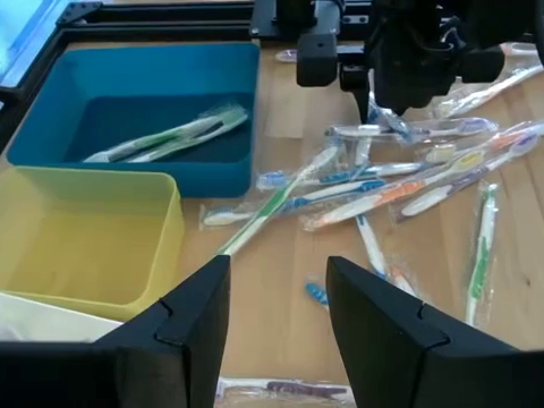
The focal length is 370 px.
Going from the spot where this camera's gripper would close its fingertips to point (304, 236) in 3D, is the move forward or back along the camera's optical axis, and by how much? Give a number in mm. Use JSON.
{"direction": "forward", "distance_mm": 257}

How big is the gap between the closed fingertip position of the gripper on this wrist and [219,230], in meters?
0.269

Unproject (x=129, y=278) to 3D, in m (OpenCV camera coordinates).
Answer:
(-0.139, 0.072, 0.347)

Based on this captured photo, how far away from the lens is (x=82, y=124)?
463mm

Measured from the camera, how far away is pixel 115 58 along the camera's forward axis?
44.8 centimetres

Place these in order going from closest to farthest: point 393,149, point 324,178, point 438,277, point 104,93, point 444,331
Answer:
point 444,331
point 438,277
point 324,178
point 393,149
point 104,93

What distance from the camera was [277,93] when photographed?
48.1 centimetres

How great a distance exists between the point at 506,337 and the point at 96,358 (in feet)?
1.179

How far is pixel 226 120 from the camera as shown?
1.443 feet

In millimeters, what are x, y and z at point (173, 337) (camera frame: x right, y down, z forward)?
(-16, 22, 59)

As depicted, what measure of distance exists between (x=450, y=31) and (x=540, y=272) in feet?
0.736

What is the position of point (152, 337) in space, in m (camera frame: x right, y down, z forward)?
(-0.020, 0.022, 0.059)

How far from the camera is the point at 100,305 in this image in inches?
10.62

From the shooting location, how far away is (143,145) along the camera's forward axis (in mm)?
423

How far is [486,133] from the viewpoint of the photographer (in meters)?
0.426

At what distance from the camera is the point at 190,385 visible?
0.196 feet

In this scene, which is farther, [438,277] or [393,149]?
[393,149]

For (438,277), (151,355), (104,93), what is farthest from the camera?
(104,93)

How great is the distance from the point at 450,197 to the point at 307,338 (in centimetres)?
20.5

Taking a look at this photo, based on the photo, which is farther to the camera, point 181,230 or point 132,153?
point 132,153

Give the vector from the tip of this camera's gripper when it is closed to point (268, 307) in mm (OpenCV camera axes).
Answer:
(-6, 73, 220)

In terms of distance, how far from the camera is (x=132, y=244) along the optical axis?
0.366 metres

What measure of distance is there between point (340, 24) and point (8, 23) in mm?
2590

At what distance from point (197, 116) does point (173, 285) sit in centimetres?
22.0

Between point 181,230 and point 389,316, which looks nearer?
point 389,316

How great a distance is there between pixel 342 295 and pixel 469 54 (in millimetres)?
323

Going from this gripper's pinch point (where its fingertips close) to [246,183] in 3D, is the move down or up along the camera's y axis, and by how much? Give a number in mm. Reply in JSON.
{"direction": "up", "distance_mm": 42}
